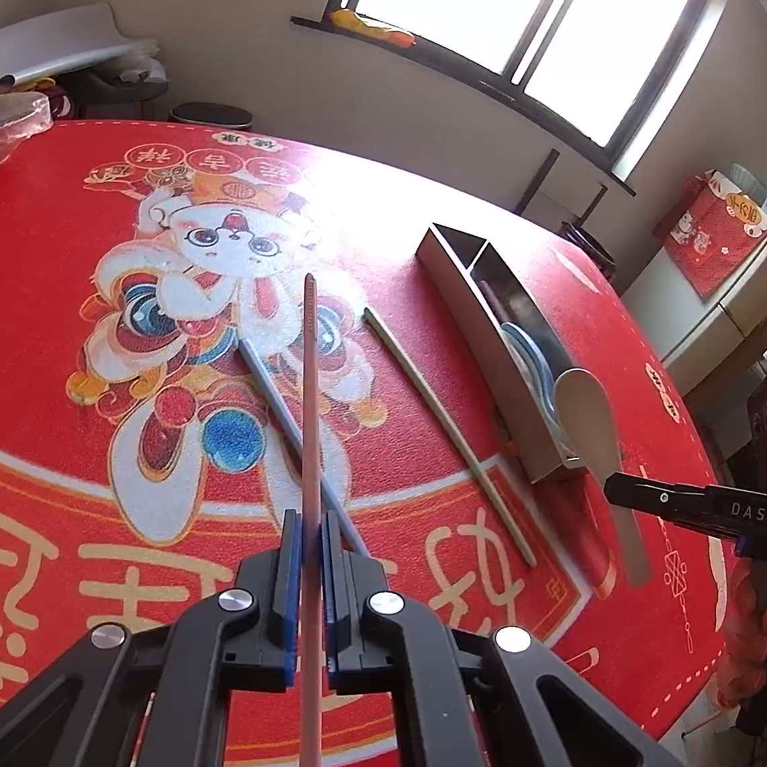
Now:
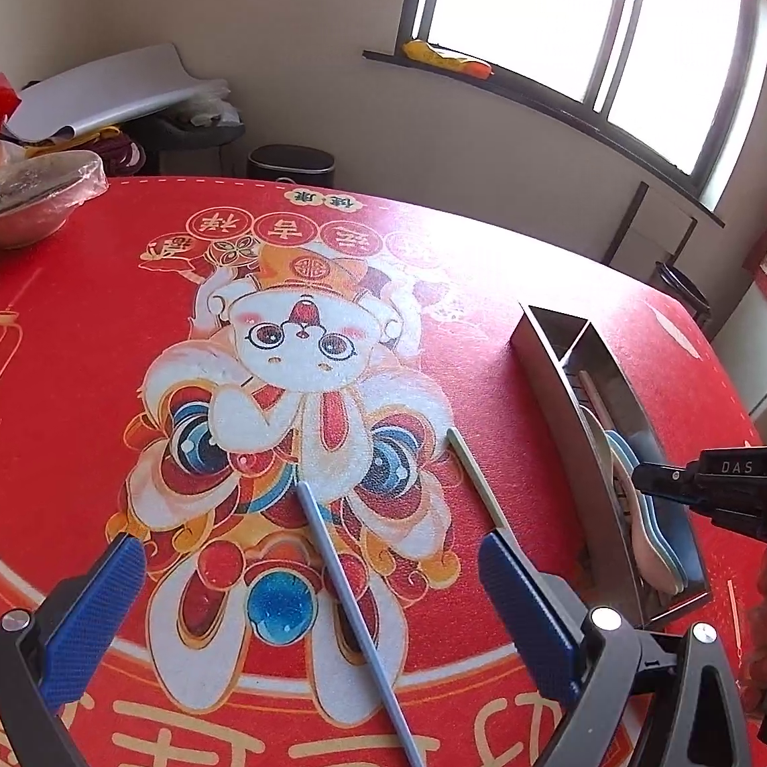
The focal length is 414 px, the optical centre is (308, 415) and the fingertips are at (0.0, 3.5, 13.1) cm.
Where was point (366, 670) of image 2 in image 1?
[316, 489]
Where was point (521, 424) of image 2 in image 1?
[429, 312]
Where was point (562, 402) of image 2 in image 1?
[465, 294]
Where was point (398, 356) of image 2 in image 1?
[318, 256]
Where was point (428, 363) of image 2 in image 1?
[344, 262]
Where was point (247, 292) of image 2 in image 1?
[184, 206]
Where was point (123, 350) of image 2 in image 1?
[73, 250]
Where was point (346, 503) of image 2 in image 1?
[282, 357]
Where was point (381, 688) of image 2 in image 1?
[334, 505]
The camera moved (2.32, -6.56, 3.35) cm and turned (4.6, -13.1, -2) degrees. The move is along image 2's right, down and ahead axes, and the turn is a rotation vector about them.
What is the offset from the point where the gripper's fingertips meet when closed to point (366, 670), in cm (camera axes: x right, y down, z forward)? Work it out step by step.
In image 1: (316, 489)
Lens distortion: too large to triangulate
Estimated depth: about 17.6 cm
Right of the camera: about 2.9 cm
Down from the camera: about 12.6 cm
Offset = (right, down, depth) - fingertips = (2.9, 12.6, 17.6) - (0.0, 3.5, 13.1) = (2.9, 9.1, 4.5) cm
Is that point where the fingertips would close? no
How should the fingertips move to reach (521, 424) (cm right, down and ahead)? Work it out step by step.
In image 1: (429, 312)
Lens distortion: too large to triangulate
Estimated depth: about 28.7 cm
Right of the camera: about 16.4 cm
Down from the camera: about 0.6 cm
Offset = (right, down, depth) - fingertips = (16.4, 0.6, 28.7) - (0.0, 3.5, 13.1) = (16.4, -2.9, 15.6) cm
Is that point where the fingertips would close? no
